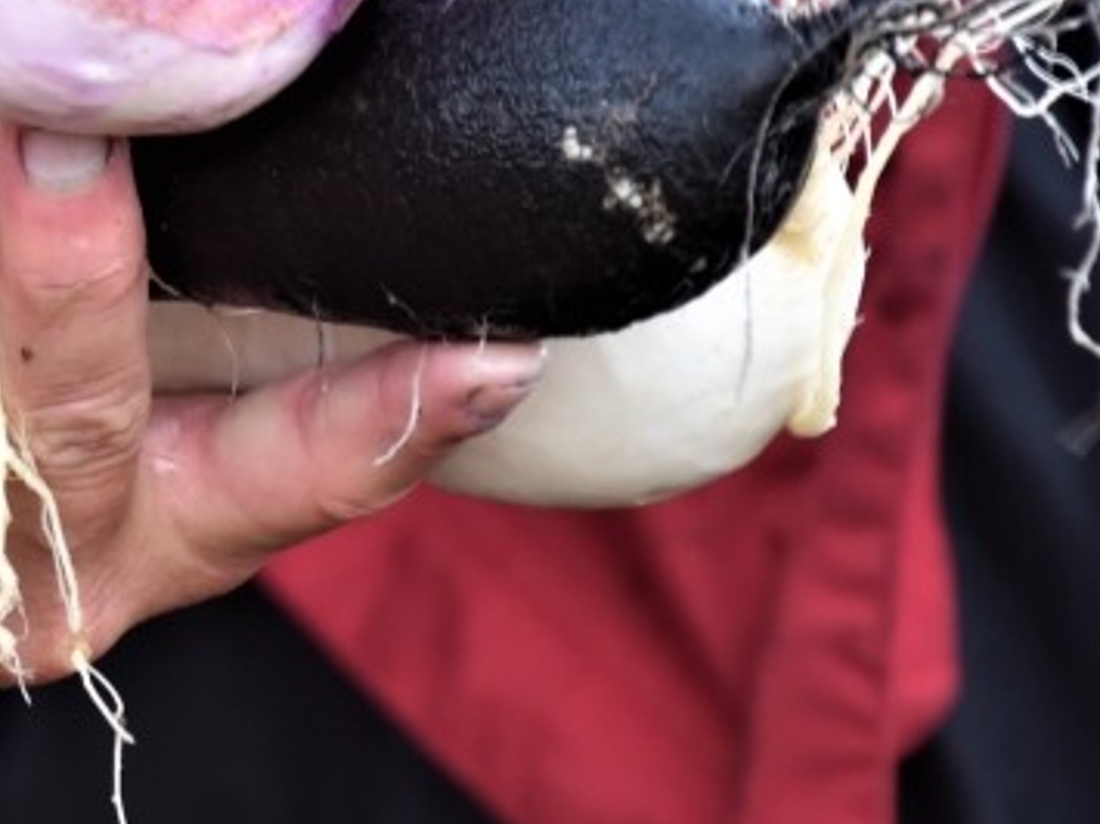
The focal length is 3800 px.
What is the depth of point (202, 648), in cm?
72.9
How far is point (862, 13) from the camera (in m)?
0.550
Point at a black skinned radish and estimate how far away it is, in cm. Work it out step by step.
Pixel: (512, 144)
Edge pixels: (153, 243), (878, 13)
Apparent span = √((878 − 153)² + (243 − 13)²) = 761 px
Physical span ≈ 11.1 cm
Depth = focal length × physical span / apparent span = 3800 × 11.1 / 761 = 55.4 cm
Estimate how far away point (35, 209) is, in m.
0.555
